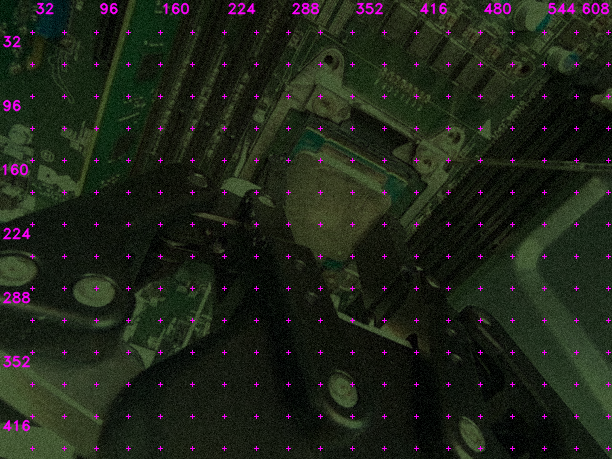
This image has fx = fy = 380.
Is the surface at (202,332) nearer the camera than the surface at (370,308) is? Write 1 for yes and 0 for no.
0
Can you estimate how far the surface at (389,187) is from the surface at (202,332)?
5.2 inches
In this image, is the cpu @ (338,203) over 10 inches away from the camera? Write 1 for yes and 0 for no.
0
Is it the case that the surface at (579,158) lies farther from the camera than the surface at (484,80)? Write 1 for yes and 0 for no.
1
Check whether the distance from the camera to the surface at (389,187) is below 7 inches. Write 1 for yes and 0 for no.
1
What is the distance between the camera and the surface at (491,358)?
4.0 inches
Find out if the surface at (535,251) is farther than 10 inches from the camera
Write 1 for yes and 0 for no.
0
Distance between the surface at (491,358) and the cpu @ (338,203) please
2.9 inches
